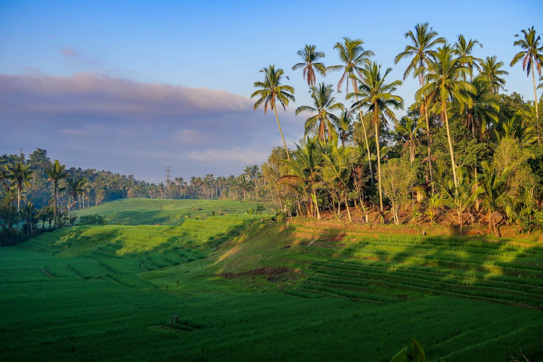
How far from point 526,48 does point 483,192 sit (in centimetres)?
2220

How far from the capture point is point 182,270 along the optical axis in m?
45.5

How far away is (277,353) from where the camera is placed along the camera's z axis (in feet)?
51.3

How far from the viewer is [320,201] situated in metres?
54.1

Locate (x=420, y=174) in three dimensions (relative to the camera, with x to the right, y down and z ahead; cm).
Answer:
(1803, -76, 4744)

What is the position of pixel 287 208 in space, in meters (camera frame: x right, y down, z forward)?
(2.42, 4.05, 57.97)

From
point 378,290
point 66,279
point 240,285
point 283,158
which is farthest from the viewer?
point 283,158

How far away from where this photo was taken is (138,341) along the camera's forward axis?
58.4 ft

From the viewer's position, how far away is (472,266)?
27.8m

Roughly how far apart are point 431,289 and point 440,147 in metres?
25.0

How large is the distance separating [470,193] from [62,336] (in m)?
34.8

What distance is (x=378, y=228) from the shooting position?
40438 millimetres

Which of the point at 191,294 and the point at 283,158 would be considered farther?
the point at 283,158

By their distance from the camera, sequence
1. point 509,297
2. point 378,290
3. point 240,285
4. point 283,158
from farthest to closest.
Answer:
1. point 283,158
2. point 240,285
3. point 378,290
4. point 509,297

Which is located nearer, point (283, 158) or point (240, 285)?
point (240, 285)

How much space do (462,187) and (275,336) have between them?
26558mm

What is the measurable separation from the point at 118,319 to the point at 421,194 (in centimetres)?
3525

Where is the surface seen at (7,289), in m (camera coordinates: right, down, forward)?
(-22.42, 9.26, 33.34)

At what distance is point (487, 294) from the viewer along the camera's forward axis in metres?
23.2

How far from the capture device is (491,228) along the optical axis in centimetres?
3416

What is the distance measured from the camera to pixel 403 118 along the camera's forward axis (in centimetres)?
5516

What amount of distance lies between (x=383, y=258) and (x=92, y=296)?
2340 centimetres

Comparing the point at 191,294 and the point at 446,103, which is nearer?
the point at 191,294
